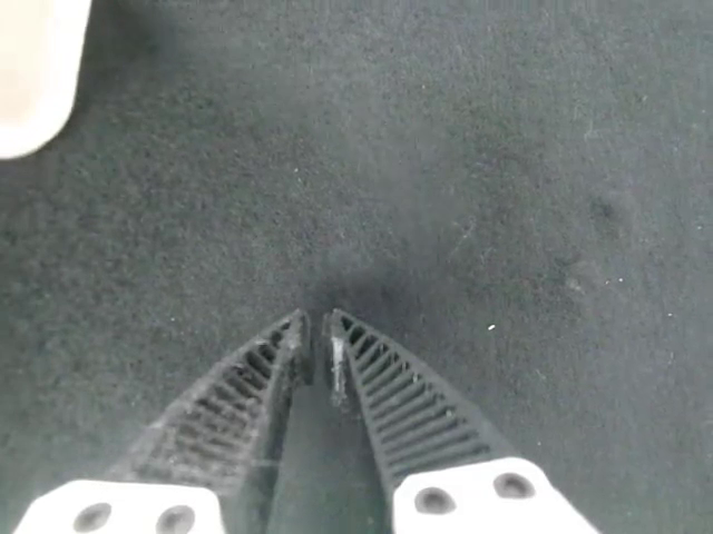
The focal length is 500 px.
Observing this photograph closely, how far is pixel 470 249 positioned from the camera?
6.59 inches

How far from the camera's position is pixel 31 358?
128mm

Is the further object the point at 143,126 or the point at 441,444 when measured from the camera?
the point at 143,126

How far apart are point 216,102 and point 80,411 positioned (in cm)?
9.5

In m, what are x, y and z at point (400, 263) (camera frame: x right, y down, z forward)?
(0.016, 0.001, 0.161)

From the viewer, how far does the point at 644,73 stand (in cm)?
19.6

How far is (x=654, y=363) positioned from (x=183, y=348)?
0.156m

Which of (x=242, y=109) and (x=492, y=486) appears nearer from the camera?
(x=492, y=486)

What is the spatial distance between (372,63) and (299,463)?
0.418ft

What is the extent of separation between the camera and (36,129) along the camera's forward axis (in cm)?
13.9

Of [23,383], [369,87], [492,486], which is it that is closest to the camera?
[492,486]

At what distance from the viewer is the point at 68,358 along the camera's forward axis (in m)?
0.130

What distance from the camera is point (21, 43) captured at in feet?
0.463

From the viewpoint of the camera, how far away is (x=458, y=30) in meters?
0.181

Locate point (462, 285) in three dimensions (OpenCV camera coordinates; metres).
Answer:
(0.037, 0.009, 0.165)

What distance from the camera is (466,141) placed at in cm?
17.4

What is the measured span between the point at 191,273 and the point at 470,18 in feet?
0.436
